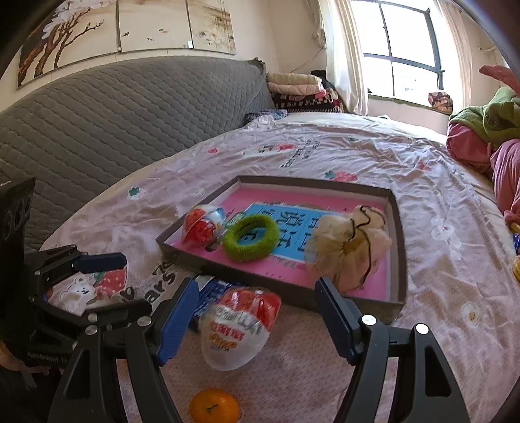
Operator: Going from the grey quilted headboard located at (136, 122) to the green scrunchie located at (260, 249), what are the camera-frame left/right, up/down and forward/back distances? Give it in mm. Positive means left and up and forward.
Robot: [-525, -474, -417]
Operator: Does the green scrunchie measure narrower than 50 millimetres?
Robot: nope
